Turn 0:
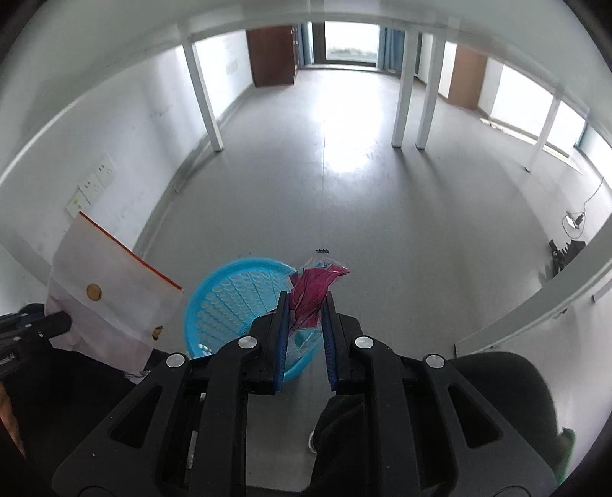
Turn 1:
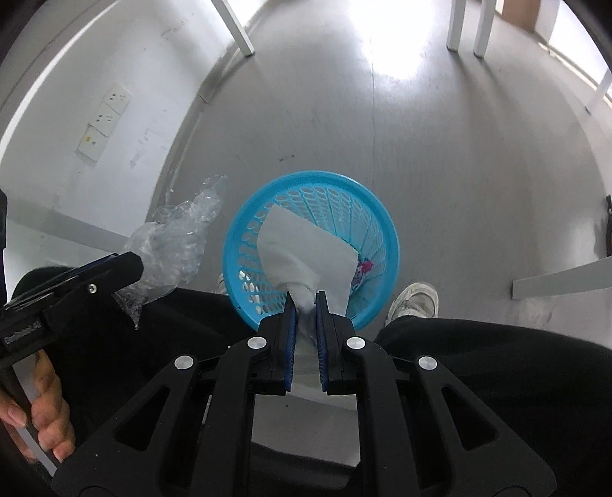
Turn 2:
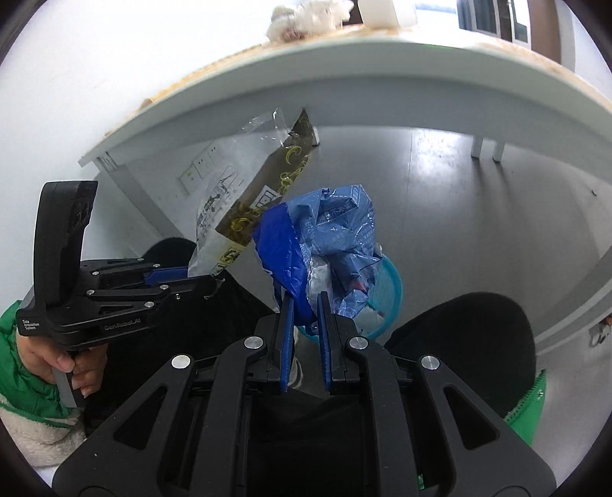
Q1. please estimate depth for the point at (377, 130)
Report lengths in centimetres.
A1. Approximately 139.1 centimeters.

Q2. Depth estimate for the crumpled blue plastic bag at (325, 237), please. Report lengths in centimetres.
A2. 13.8 centimeters.

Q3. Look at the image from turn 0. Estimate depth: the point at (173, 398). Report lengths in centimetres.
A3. Close to 4.6 centimeters.

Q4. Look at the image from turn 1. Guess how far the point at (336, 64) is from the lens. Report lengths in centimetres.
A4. The camera is 74.5 centimeters from the point at (336, 64).

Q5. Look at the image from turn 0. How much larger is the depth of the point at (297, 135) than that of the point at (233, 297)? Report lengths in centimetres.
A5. About 73.1 centimeters.

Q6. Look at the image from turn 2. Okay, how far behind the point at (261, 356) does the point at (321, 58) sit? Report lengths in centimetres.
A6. About 3.1 centimeters further away.

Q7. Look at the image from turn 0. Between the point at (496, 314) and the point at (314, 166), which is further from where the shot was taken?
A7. The farther one is the point at (314, 166).

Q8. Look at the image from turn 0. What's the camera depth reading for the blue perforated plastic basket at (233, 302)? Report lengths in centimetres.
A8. It's about 54.9 centimeters away.

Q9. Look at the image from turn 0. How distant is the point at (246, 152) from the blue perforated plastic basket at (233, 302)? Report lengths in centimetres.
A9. Estimated: 91.7 centimeters.

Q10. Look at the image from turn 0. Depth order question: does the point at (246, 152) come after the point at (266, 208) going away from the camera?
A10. yep

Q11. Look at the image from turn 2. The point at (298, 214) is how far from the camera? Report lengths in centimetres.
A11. 13.4 centimeters from the camera.

